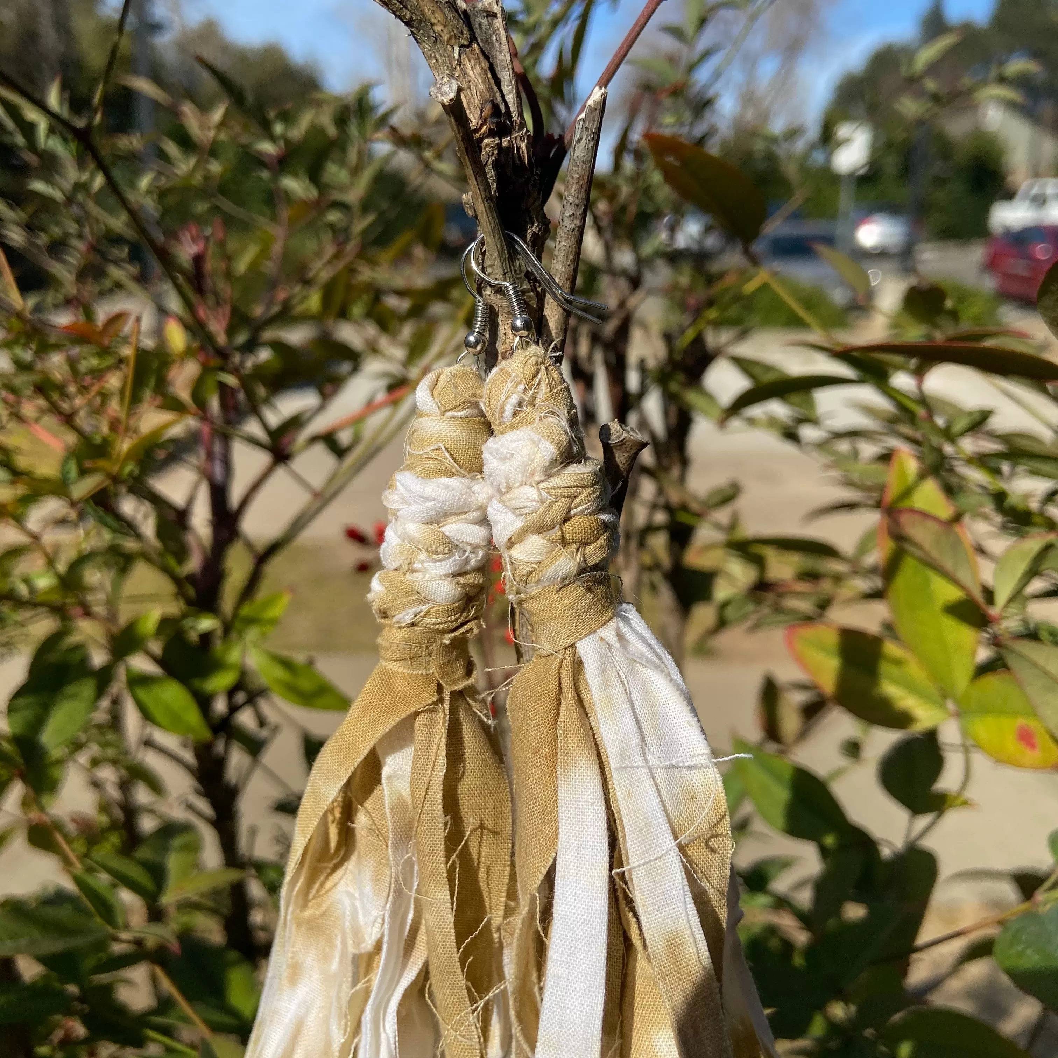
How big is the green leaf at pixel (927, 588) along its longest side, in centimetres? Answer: 5.5 centimetres.
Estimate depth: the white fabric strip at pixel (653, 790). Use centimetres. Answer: 20.6 centimetres.
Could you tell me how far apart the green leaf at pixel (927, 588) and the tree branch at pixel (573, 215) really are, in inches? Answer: 4.8 inches.
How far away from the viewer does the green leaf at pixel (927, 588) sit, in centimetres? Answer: 28.6 centimetres.
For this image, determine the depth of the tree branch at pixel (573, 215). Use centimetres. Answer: 22.0 centimetres.
